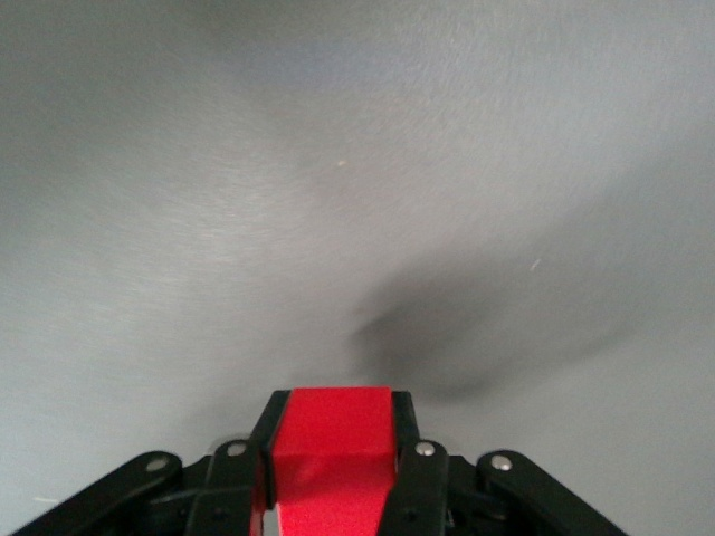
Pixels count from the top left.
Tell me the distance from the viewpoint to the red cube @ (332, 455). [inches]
Estimated at 4.6 inches.
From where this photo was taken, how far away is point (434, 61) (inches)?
About 6.3 inches from the camera.
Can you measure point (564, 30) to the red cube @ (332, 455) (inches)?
Close to 6.5 inches.
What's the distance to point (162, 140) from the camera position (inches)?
It's about 6.8 inches away.
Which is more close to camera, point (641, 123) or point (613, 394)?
Pretty sure it's point (641, 123).
